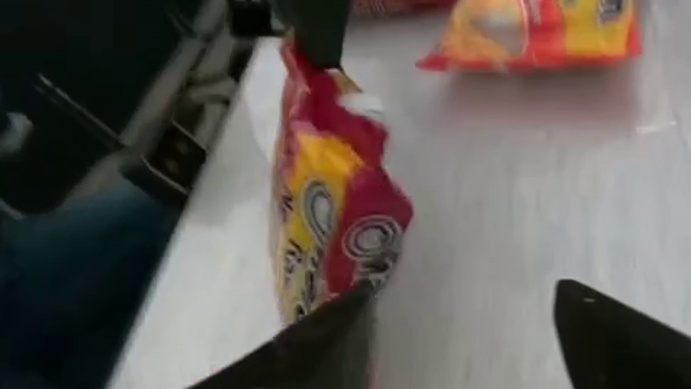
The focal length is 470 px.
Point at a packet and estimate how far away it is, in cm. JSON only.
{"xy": [542, 18], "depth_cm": 25.8}
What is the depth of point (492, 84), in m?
0.29
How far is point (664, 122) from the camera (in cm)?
22.7
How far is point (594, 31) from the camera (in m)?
0.24
